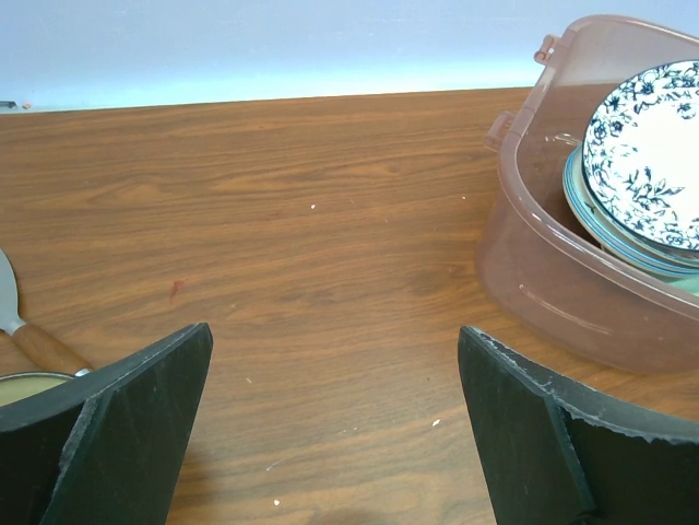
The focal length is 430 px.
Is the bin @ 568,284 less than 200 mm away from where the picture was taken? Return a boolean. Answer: False
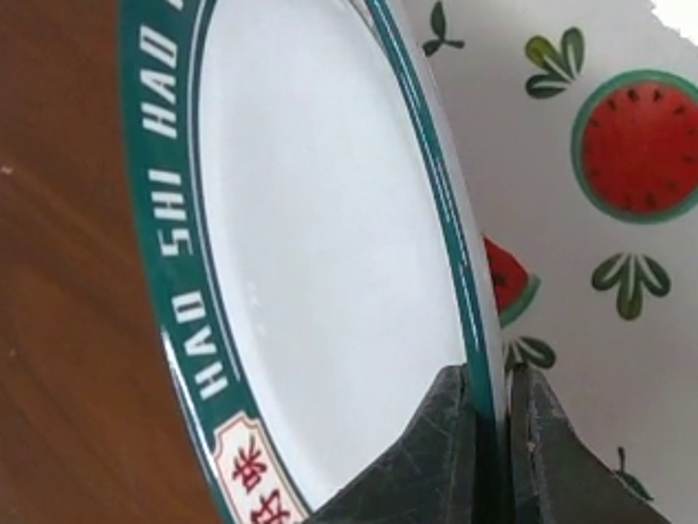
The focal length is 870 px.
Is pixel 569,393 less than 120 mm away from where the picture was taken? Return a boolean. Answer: False
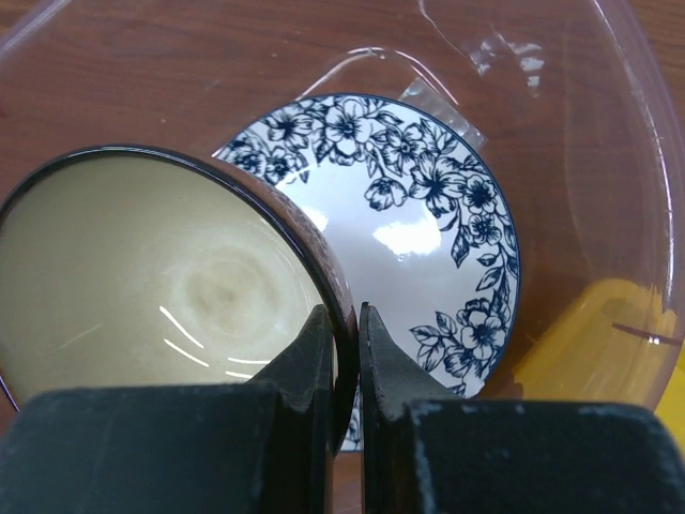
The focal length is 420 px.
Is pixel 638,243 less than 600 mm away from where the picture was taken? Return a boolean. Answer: True
